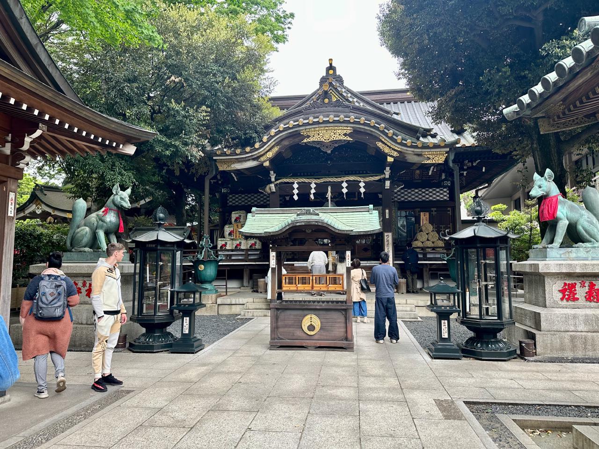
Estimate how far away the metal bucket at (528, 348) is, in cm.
588.3
